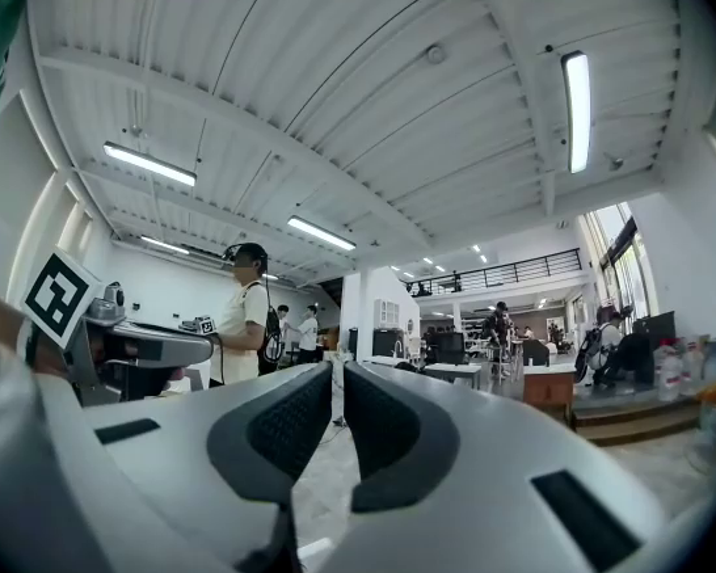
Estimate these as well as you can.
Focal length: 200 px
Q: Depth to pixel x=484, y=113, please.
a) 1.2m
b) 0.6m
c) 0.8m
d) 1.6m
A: a
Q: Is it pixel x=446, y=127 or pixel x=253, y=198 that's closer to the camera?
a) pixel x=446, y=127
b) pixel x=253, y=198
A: a
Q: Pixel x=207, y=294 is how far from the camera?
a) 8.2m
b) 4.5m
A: b
